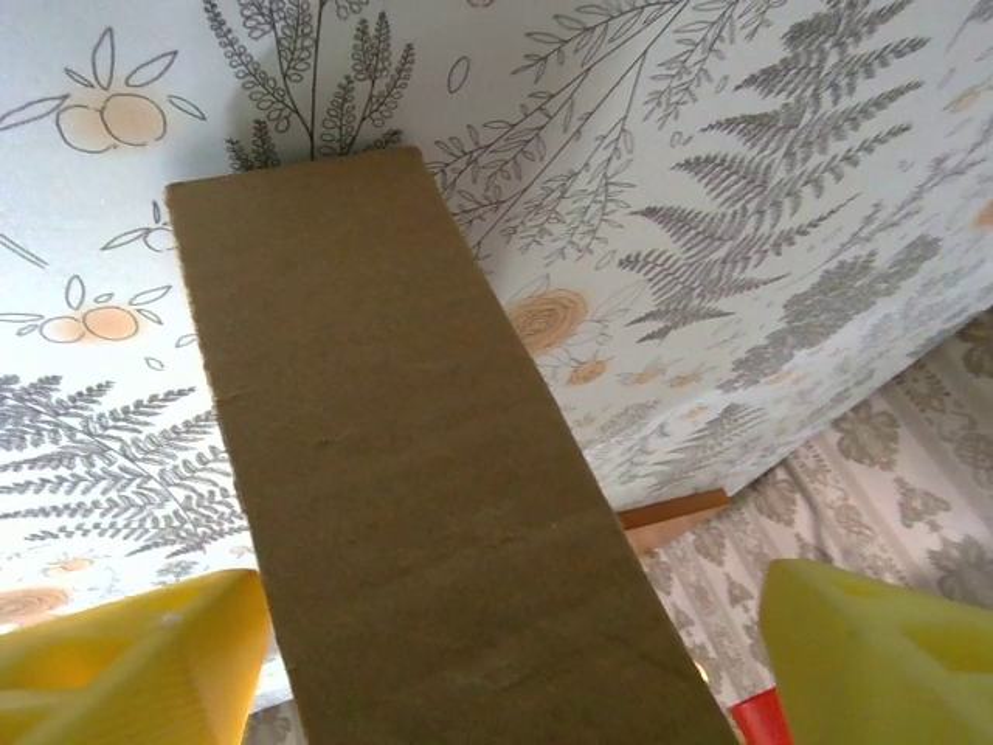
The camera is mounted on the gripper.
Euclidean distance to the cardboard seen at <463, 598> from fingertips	1.5 centimeters.
